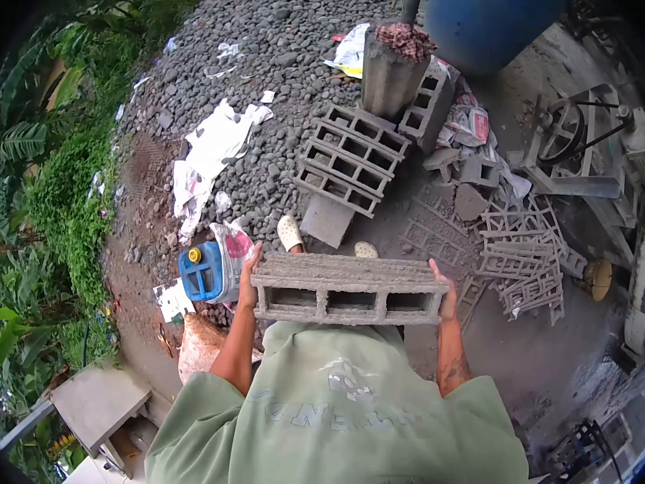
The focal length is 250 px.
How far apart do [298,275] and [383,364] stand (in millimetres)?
226

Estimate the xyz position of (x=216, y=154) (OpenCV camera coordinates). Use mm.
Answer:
(-652, -542, 1359)

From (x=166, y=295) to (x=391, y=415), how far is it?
191.3cm

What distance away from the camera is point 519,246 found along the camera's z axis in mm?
870

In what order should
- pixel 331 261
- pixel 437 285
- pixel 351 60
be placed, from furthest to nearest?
pixel 351 60, pixel 331 261, pixel 437 285

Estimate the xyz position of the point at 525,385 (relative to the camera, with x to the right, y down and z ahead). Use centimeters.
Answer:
(153.6, 105.1, 114.8)

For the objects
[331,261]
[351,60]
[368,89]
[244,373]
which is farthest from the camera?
[351,60]

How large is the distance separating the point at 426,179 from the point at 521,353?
1.330 m

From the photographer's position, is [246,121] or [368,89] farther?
[246,121]

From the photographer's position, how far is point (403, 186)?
1138 millimetres

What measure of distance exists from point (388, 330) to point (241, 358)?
0.359 metres

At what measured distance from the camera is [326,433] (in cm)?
18.0

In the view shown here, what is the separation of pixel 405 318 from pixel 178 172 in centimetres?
162.4

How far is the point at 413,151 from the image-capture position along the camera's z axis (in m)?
1.030

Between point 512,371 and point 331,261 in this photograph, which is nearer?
point 331,261

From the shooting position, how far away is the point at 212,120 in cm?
137.3

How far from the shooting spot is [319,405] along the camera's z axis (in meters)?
0.222

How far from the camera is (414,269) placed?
0.546 meters

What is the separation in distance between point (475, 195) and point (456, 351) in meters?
0.858

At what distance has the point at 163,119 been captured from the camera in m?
1.502

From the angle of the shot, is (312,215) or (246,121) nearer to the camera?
(312,215)

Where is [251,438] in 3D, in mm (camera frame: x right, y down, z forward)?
(-65, 177, 165)

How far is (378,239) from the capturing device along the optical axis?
4.051ft
